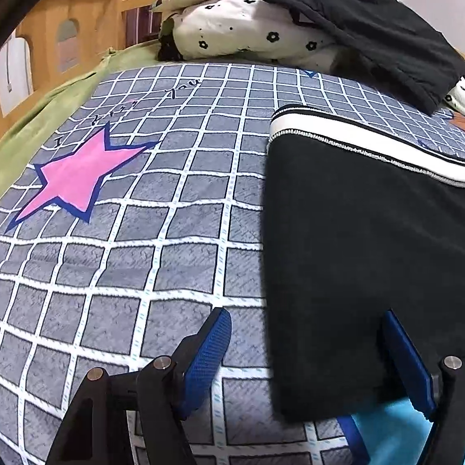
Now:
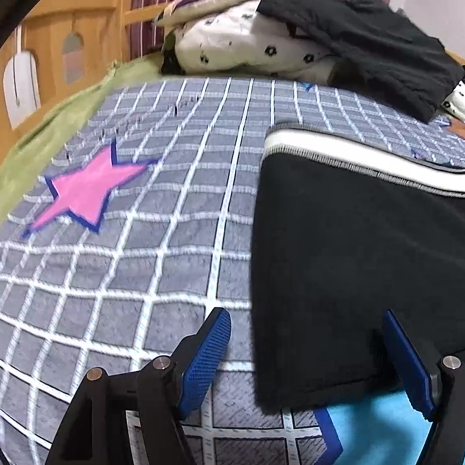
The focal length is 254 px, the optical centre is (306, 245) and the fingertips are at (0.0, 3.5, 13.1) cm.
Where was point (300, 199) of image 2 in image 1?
[314, 184]
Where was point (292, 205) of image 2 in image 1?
[307, 191]
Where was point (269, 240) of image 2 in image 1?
[280, 228]
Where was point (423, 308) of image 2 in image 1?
[434, 304]
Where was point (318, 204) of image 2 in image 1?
[334, 189]
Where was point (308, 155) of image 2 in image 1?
[319, 137]
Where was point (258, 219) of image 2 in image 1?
[267, 206]
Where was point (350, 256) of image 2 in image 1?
[363, 246]
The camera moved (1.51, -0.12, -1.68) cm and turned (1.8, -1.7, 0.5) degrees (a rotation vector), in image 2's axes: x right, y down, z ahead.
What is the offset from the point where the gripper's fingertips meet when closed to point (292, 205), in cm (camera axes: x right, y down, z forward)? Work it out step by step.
In image 1: (307, 191)
Lens distortion: small
With the camera's turn undone = (307, 191) rotated by (-1.8, 1.7, -0.5) degrees = (314, 199)
Parallax in x = 314 - 292 = 22 px
Pixels from centre = 314 - 306 = 8 px
Depth = (focal length * move right - pixels from centre * move ahead) / parallax = (254 * 1.51 - 8 * (-1.68)) / 22 = (383.54 - (-13.44)) / 22 = 396.98 / 22 = 18.0 cm
Right of the camera = (x - centre x) * depth / focal length = (292 - 306) * 18.0 / 254 = -1.0 cm
Down from the camera = (y - centre y) * depth / focal length = (205 - 245) * 18.0 / 254 = -2.8 cm
From the fingertips = (right, down, depth) - fingertips = (-1.0, -2.8, 18.0) - (0.0, 3.5, 13.1) = (-1.0, -6.3, 4.9) cm
If I closed now, would that point be between the fingertips? no
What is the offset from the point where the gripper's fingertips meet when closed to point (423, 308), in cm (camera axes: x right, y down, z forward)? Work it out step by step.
In image 1: (434, 304)
Lens distortion: too large to triangulate
Depth ~ 13.9 cm
Right of the camera ~ 7.1 cm
Down from the camera ~ 3.8 cm
From the fingertips = (right, down, depth) - fingertips = (7.1, 3.8, 13.9) - (0.0, 3.5, 13.1) = (7.1, 0.3, 0.8) cm
If I closed now, would that point be between the fingertips? no
